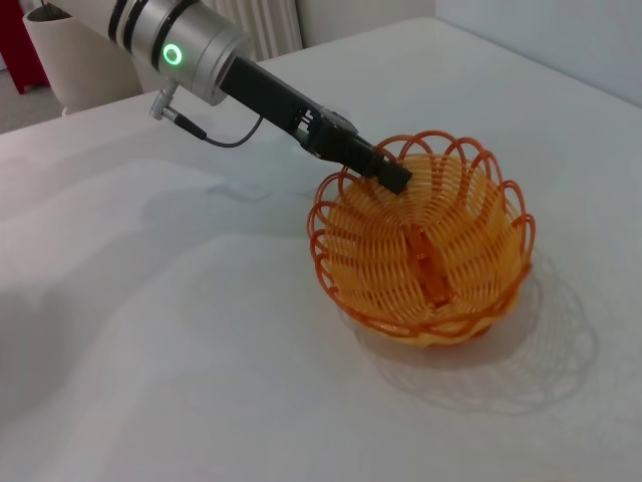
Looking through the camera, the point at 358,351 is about 14 inches away.
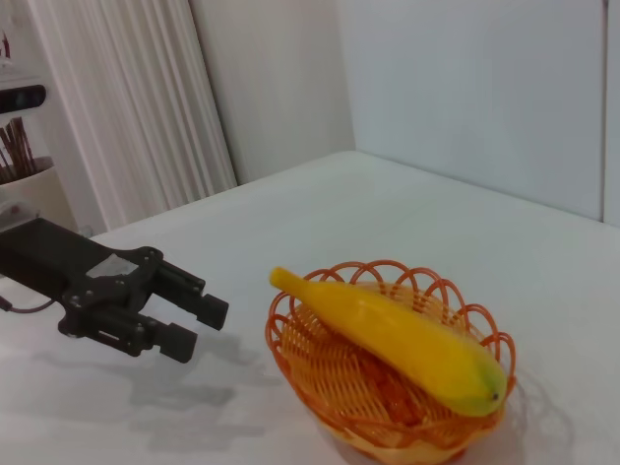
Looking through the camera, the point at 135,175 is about 48 inches away.
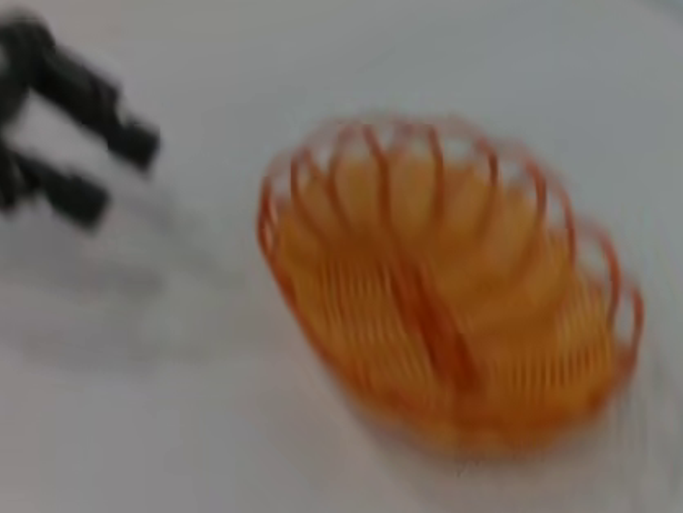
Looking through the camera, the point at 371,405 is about 14 inches away.
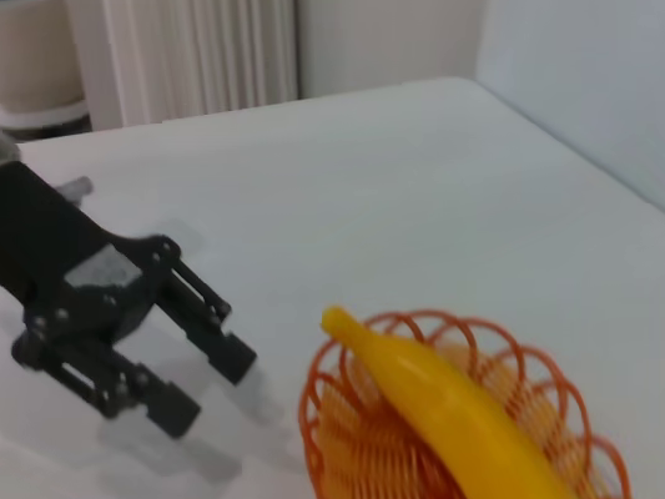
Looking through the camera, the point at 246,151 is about 25 inches away.
